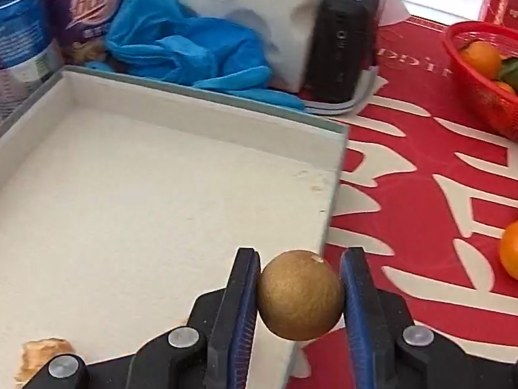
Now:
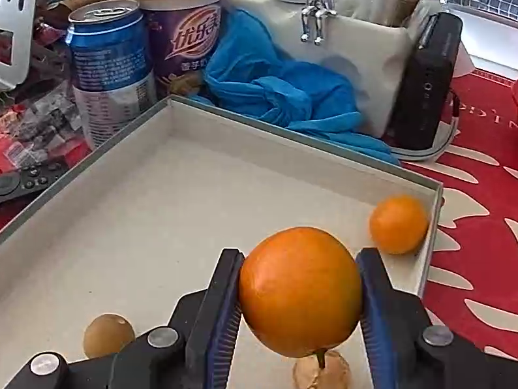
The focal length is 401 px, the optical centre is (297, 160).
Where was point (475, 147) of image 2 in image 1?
[405, 97]
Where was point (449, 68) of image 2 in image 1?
[364, 14]
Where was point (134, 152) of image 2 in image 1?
[38, 128]
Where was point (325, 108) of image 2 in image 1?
[231, 64]
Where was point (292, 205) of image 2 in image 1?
[195, 171]
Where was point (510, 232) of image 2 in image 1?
[439, 189]
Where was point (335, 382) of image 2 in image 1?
hidden
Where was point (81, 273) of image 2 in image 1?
out of view
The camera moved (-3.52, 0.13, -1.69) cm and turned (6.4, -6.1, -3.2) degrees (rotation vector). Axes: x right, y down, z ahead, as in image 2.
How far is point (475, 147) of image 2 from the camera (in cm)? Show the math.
Same point in image 1: (405, 97)
Lens distortion: too large to triangulate
Estimated depth: about 34.6 cm
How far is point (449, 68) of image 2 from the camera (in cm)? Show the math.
Same point in image 1: (364, 14)
Lens distortion: too large to triangulate
Estimated depth: about 28.0 cm
